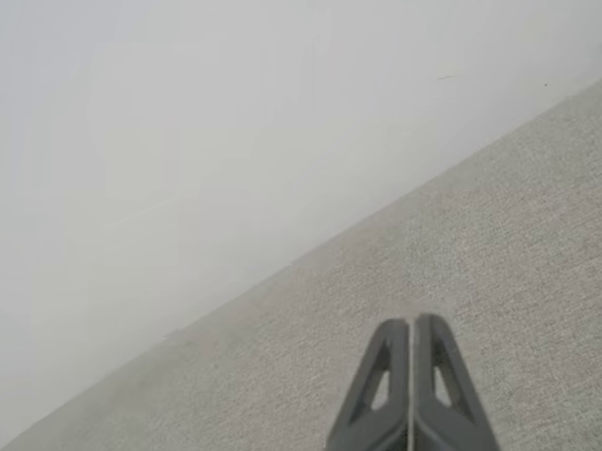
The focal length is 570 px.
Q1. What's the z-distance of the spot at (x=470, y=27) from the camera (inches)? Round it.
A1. Roughly 22 in.

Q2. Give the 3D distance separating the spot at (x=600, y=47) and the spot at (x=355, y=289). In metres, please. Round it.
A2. I'd say 0.39 m.

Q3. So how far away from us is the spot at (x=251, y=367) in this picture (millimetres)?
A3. 397 mm.

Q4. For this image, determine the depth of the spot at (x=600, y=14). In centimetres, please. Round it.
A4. The spot at (x=600, y=14) sits about 53 cm away.

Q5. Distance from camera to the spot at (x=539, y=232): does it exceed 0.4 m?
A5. No

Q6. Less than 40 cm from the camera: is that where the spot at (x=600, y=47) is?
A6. No

